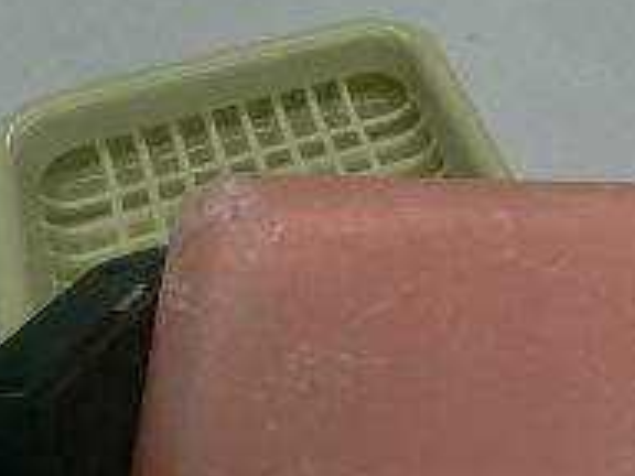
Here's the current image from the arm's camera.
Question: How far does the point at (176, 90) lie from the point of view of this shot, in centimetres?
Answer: 19.9 centimetres.

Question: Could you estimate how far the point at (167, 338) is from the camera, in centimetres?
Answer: 7.0 centimetres.

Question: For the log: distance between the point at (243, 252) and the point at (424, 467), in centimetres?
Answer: 2.6 centimetres.

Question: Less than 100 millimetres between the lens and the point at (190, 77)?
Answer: No.

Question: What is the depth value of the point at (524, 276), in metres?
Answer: 0.066 metres.

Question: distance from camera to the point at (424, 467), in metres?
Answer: 0.061 metres.

